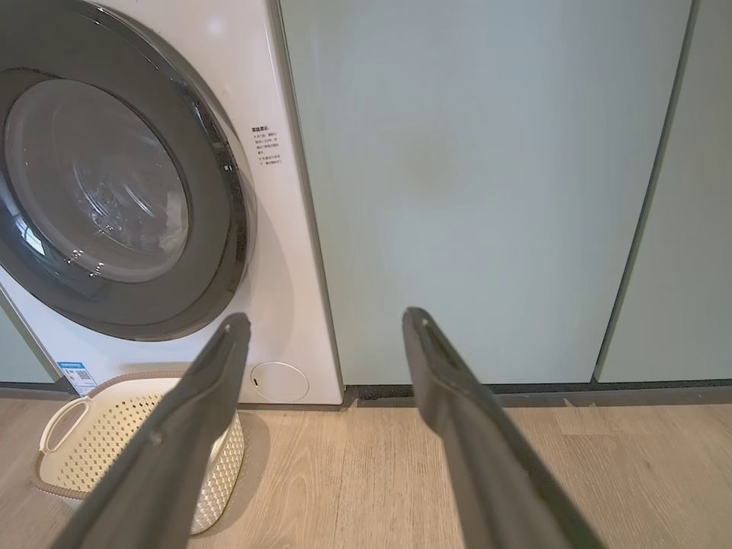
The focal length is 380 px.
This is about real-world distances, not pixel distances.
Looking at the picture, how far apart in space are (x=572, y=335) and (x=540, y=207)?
233 mm

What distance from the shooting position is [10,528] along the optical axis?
1.845 ft

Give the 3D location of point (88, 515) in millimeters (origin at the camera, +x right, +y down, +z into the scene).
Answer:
(-41, 36, 49)

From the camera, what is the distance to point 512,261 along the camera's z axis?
541 millimetres

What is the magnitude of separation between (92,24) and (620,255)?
2.350 feet

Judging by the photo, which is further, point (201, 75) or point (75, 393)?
point (75, 393)

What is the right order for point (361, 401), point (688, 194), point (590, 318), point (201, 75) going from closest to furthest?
point (201, 75) < point (688, 194) < point (590, 318) < point (361, 401)

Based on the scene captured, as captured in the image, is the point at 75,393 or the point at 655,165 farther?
the point at 75,393

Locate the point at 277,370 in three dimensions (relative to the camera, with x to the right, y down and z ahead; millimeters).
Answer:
(-163, 178, 674)

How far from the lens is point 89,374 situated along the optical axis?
72.6cm

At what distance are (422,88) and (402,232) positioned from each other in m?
0.181

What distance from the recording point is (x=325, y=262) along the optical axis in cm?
54.8

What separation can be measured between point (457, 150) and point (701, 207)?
0.323m

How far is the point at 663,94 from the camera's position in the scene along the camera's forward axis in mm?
429

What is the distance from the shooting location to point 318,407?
74.6 centimetres

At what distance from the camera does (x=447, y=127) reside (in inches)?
17.62

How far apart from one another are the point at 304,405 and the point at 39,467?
0.446 meters

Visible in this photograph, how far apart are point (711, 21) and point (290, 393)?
0.771 metres

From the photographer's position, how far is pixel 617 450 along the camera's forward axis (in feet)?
2.114

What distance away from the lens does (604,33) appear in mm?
400

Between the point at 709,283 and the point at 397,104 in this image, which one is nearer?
the point at 397,104

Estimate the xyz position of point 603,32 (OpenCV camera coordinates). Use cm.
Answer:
(24.7, -25.2, 39.9)

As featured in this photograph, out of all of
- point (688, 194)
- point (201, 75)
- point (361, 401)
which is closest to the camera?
point (201, 75)
